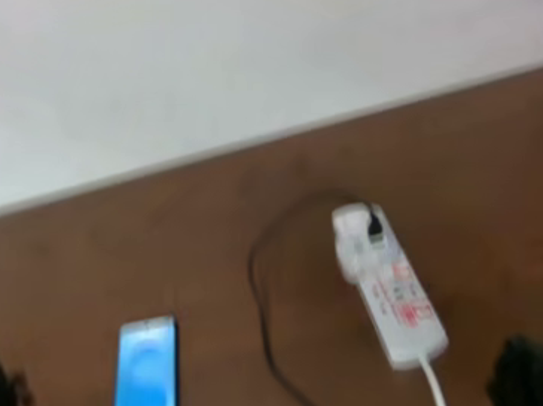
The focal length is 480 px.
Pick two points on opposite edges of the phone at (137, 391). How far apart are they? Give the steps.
Actual span ~ 7.2 cm
Endpoints: (116, 391), (176, 391)
Span in the image = 176 - 116 = 60 px
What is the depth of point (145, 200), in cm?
75.7
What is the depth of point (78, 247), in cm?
72.4
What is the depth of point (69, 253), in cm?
72.0
